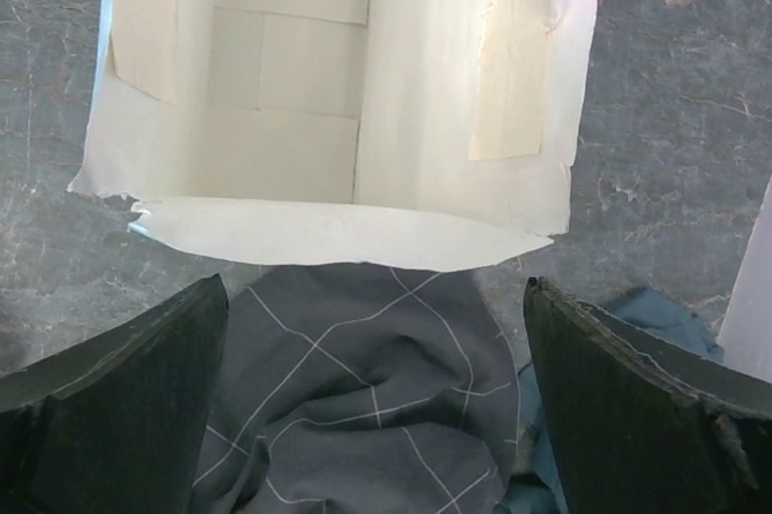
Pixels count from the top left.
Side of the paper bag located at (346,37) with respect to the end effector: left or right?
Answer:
Left
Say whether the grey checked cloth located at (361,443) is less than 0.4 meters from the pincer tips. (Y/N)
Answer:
Y
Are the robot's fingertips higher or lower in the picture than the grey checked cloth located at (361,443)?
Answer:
Higher
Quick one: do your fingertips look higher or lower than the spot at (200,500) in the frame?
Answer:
Higher
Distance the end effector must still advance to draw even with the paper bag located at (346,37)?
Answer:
0.280 meters
